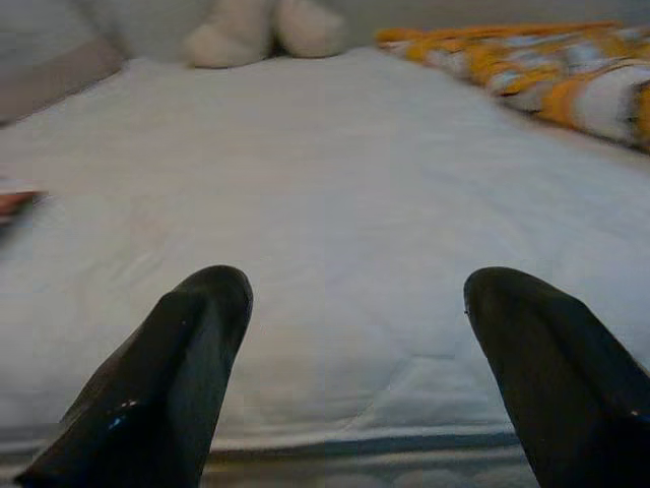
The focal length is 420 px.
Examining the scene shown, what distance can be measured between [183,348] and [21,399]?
0.34m

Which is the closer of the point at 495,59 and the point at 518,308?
the point at 518,308

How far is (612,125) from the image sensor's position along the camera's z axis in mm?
531

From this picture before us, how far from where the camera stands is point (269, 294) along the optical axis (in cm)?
34.7

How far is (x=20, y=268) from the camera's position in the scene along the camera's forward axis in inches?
15.12

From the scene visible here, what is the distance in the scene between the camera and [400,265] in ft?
1.21

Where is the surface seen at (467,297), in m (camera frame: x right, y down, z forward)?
(0.035, 0.014, 0.107)

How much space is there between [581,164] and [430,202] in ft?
0.70

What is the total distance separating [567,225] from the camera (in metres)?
0.40

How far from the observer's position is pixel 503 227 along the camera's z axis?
409 mm

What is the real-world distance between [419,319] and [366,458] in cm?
10.9

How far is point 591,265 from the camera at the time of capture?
357mm

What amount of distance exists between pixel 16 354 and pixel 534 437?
0.38 meters

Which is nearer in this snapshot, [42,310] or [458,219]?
[42,310]

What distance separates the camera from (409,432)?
297mm

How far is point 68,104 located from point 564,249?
39.50 inches

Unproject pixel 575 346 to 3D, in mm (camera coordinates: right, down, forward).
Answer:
(39, 16, 66)

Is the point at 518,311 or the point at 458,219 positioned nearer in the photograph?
the point at 518,311

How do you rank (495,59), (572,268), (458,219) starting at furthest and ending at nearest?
(495,59) → (458,219) → (572,268)

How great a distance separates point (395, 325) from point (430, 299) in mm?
39

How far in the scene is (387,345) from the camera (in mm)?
314

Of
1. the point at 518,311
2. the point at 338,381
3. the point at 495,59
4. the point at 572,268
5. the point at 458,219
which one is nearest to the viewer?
the point at 518,311

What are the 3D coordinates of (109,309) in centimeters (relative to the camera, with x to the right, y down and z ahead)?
(-18.4, 5.5, 34.3)
